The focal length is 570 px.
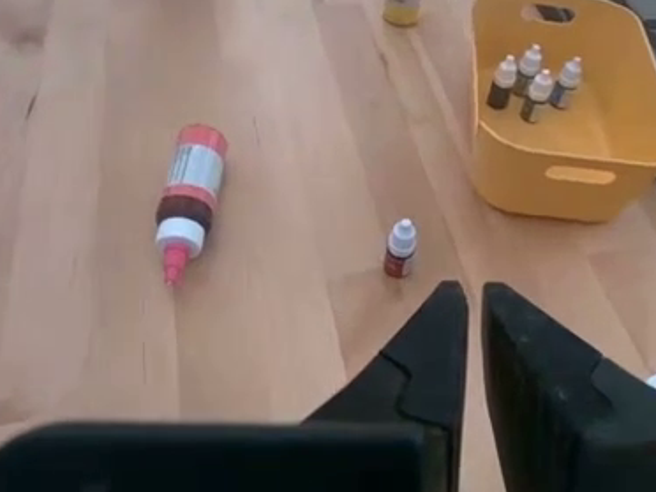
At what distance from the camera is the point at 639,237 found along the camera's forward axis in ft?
1.339

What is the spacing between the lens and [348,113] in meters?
0.484

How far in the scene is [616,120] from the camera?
1.512 feet

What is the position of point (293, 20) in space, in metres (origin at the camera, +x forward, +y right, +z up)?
(0.564, -0.032, 0.222)

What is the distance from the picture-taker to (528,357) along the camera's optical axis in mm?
74

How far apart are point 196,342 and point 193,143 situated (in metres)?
0.139

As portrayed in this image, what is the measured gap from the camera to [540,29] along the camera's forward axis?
0.479m

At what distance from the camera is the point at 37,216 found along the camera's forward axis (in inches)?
16.28

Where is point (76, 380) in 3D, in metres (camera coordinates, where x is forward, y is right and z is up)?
(0.345, -0.137, -0.074)

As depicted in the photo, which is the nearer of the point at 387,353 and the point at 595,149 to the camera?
the point at 387,353

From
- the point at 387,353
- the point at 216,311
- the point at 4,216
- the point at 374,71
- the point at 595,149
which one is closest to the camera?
the point at 387,353

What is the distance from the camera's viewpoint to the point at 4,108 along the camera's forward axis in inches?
18.79

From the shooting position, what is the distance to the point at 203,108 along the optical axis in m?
0.482

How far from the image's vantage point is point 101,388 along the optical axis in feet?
1.120

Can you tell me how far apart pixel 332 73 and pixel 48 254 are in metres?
0.270

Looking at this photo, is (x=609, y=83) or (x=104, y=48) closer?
(x=609, y=83)

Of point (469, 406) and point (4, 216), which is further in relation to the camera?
point (4, 216)

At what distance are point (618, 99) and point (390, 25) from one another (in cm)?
23.4

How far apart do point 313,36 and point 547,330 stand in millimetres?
518

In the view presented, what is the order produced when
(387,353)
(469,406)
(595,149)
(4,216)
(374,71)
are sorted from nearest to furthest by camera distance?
(387,353), (469,406), (4,216), (595,149), (374,71)

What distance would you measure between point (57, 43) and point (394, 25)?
1.000ft

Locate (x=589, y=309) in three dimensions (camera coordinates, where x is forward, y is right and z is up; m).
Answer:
(0.371, 0.178, -0.044)

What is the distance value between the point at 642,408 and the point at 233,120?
44.6 cm
